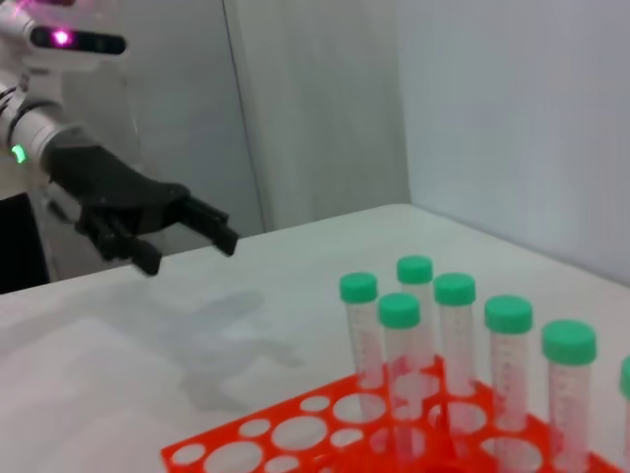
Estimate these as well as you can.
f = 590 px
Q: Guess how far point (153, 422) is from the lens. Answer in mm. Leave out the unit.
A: 447
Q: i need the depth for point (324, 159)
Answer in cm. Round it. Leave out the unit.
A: 129
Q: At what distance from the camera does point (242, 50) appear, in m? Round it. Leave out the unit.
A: 1.63
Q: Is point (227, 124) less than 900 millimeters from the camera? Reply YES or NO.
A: NO.
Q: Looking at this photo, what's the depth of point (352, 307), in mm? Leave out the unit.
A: 332
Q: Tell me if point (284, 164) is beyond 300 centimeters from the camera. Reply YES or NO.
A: NO.
